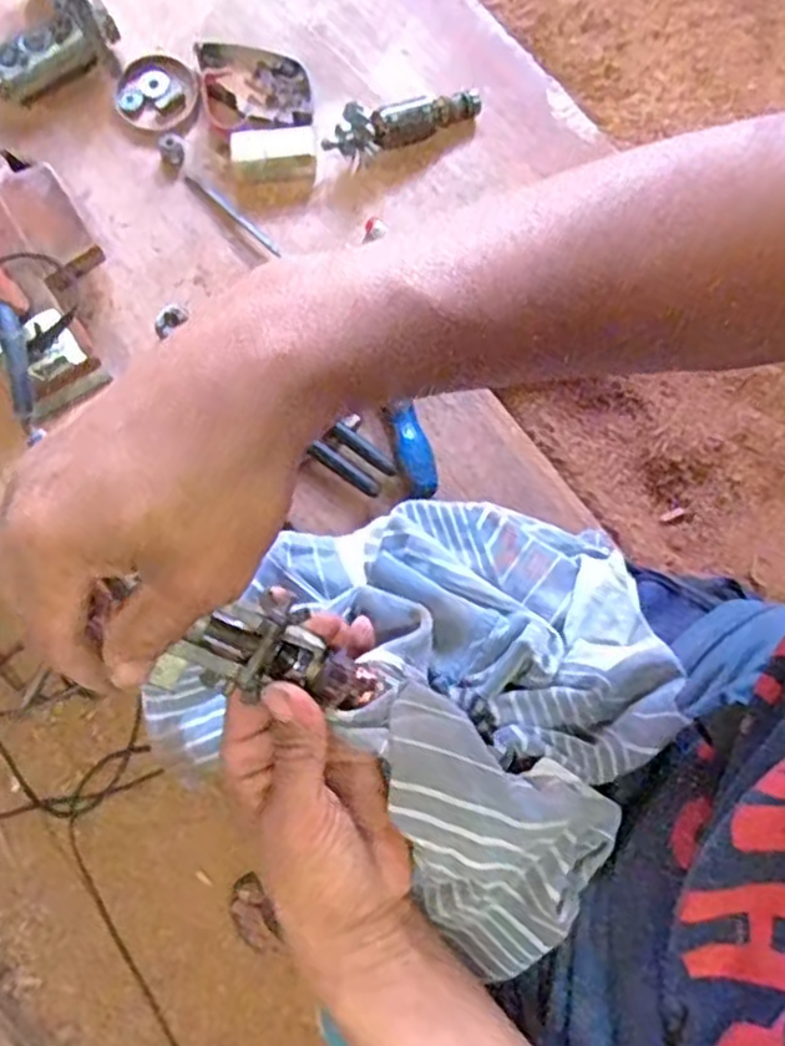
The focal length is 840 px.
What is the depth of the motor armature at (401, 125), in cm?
70.3
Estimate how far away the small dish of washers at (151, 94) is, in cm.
72.8
